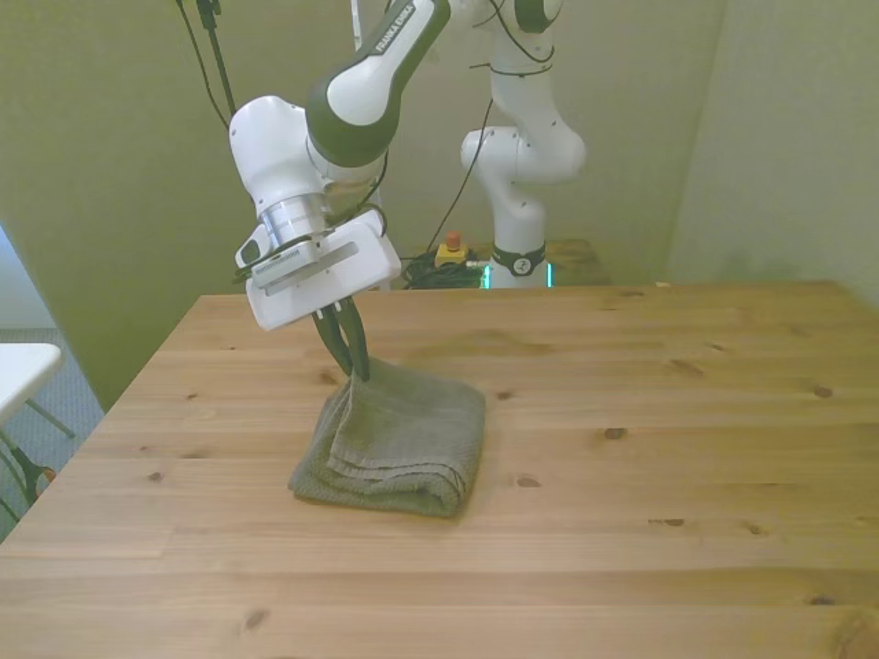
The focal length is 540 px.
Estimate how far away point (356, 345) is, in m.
0.65
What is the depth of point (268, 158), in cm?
61.2
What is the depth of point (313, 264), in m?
0.64
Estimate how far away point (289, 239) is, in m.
0.62
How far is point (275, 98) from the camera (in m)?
0.64
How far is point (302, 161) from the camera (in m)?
0.63
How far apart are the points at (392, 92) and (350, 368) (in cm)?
31.9
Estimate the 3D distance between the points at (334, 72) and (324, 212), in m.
0.15
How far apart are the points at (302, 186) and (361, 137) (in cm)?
10.5
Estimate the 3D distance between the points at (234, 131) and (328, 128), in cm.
13.9
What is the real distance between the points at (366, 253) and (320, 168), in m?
0.12
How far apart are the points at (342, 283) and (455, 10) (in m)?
0.38
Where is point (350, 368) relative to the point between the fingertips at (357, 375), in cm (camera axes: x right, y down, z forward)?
-0.8, -0.9, -0.5
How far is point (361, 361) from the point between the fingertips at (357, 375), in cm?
1.9
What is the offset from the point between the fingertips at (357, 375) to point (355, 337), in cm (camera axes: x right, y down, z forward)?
-0.2, -4.8, -1.1
